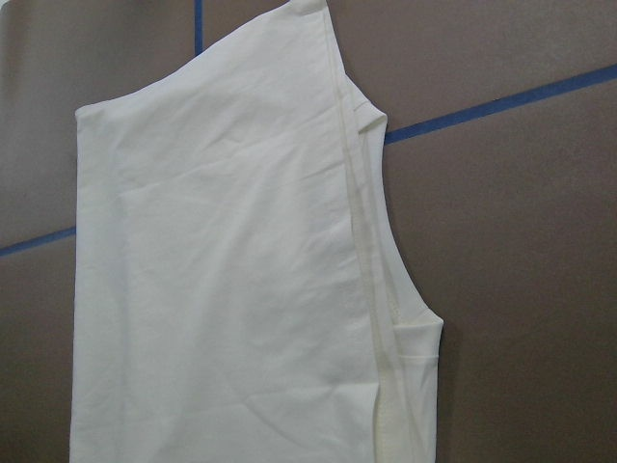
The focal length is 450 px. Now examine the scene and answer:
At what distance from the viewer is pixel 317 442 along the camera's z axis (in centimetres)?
30.9

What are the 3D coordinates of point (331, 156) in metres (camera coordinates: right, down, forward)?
(0.017, -0.059, 0.361)

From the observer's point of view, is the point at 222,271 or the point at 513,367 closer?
the point at 513,367

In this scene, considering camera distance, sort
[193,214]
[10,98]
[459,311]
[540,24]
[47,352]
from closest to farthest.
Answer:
[459,311]
[540,24]
[193,214]
[47,352]
[10,98]

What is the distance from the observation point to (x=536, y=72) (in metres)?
0.32

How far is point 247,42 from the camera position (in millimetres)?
444

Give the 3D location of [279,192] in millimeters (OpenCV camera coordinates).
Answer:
(-26, -32, 376)

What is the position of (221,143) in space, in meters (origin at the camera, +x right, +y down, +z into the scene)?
(-0.083, -0.082, 0.421)

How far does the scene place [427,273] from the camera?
0.31 meters

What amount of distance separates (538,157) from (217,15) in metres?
0.36

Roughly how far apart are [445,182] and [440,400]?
0.15 m

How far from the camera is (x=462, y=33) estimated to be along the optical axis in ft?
1.14

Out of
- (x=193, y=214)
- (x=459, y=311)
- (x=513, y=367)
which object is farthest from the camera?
(x=193, y=214)

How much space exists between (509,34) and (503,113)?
0.215 ft

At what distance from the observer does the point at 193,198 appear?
416mm

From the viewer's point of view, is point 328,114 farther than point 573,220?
Yes

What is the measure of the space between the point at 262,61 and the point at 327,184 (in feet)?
0.52

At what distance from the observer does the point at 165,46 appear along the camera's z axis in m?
0.50

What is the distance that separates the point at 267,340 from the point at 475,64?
26.4 cm

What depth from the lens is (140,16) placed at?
1.755ft

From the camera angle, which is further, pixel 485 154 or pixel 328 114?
pixel 328 114

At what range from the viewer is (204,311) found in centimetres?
37.6

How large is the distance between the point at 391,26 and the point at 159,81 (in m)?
0.26
